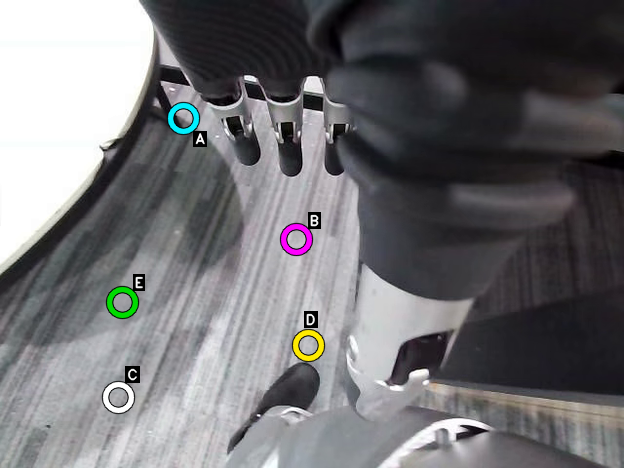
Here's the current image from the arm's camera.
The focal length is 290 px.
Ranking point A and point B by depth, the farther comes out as point A.
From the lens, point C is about 51 centimetres away.
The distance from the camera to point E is 57 centimetres.
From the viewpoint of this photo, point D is 55 centimetres away.
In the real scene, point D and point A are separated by 62 centimetres, point to point.
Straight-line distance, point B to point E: 36 centimetres.
